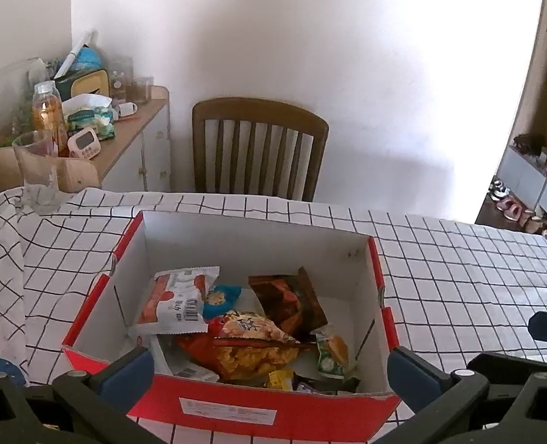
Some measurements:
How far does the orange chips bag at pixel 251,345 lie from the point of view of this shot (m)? The orange chips bag at pixel 251,345 sits about 0.297 m away.
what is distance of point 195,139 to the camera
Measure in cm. Approximately 118.2 cm.
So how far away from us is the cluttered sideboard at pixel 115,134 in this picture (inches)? Roughly 31.2 in from the viewpoint.
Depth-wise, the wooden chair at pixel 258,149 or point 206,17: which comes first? point 206,17
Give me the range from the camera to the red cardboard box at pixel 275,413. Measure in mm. The depth is 261 mm.
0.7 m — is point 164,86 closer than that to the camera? no
